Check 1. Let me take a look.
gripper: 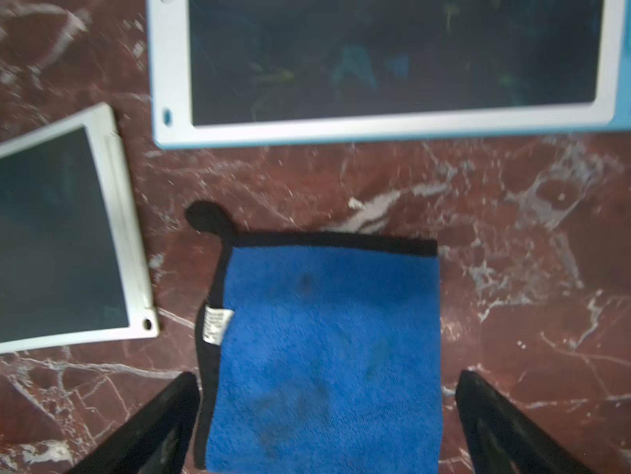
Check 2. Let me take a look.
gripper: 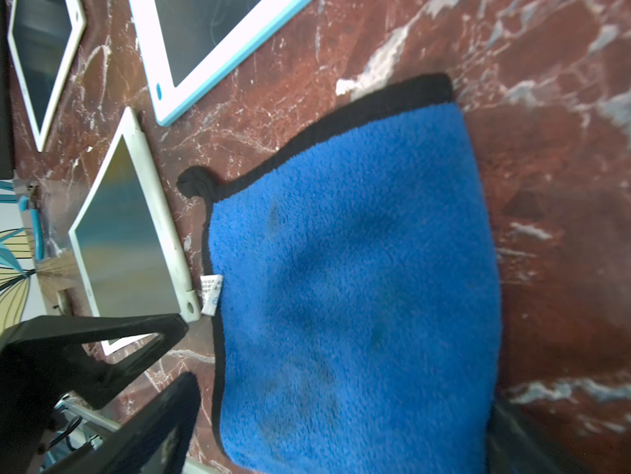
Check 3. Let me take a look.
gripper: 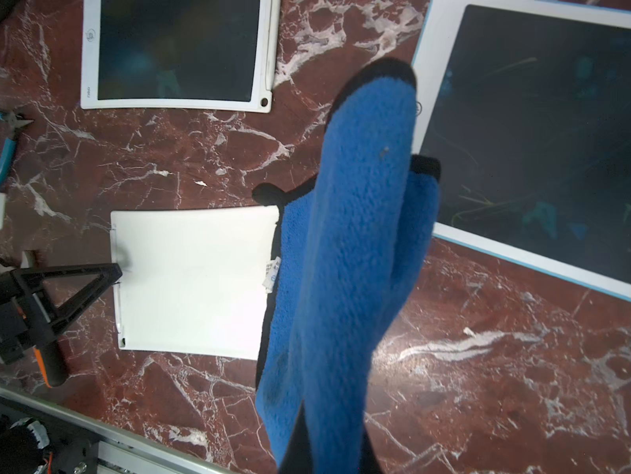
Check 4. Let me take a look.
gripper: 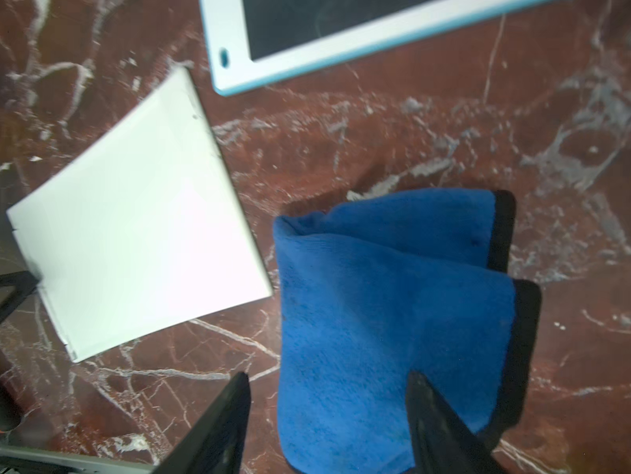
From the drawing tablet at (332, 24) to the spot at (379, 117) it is 52 millimetres.
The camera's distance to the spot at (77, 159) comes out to 237 millimetres.
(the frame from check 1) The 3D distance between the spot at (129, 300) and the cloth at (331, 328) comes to 152 millimetres.
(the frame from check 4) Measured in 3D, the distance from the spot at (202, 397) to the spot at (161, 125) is 209 millimetres.
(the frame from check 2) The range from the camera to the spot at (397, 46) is 91 millimetres.
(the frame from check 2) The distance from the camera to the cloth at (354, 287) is 102 millimetres.
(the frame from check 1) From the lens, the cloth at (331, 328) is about 160 millimetres away.
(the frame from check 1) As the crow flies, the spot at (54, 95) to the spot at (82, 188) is 70 millimetres.
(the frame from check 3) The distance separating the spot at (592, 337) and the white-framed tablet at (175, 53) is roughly 465 millimetres.
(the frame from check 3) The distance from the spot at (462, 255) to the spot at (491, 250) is 23 millimetres.
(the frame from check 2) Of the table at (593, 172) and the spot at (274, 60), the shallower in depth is the table at (593, 172).
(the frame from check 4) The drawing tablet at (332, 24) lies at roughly 142 millimetres from the camera.
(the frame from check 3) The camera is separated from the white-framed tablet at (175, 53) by 293 millimetres.
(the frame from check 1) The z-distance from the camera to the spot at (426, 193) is 157 millimetres.
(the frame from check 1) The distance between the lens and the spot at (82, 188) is 203 millimetres.
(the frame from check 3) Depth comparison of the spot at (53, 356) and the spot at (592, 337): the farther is the spot at (53, 356).
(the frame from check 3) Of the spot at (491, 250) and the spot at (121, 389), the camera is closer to the spot at (491, 250).
